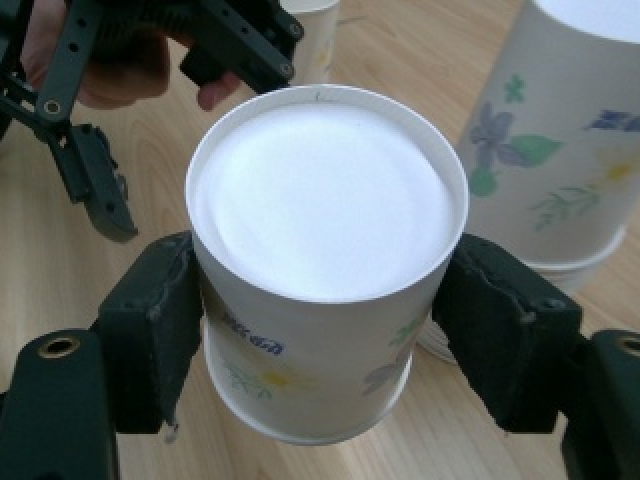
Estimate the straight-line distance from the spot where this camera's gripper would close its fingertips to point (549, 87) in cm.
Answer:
8.6

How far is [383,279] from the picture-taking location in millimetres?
74

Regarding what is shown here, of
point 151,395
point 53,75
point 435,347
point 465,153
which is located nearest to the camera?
point 151,395

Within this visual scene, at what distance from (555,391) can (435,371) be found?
174 millimetres

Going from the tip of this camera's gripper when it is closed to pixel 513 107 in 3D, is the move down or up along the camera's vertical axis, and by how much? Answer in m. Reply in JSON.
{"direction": "up", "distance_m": 0.048}

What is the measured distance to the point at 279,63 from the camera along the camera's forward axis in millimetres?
184

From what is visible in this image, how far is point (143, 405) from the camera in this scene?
0.222 ft

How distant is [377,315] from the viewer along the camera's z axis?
7.3 cm

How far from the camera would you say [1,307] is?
259 mm

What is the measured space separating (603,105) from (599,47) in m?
0.016

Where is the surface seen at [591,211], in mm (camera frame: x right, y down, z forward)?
(91, -10, 154)

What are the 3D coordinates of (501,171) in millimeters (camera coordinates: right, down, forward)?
(61, -23, 152)

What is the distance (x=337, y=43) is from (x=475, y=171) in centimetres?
34.2

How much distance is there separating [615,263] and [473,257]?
250 mm

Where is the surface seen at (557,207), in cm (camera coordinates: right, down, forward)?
(7.9, -1.1, 15.3)

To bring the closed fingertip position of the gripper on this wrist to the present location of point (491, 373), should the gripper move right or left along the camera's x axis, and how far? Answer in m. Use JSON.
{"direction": "right", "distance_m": 0.031}

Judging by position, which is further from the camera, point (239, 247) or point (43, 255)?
point (43, 255)

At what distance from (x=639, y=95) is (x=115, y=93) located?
0.675ft

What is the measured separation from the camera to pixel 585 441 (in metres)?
0.068

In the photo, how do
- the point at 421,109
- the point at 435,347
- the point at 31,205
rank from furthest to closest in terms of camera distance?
the point at 421,109, the point at 31,205, the point at 435,347

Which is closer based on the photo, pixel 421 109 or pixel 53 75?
pixel 53 75

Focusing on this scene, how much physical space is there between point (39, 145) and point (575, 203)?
0.390m

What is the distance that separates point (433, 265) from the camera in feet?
0.248

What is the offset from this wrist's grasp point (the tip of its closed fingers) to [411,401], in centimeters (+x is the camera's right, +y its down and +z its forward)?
(4.8, 7.7, 11.8)

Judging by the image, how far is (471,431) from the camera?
222mm

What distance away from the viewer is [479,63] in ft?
1.400

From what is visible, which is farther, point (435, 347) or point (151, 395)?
point (435, 347)
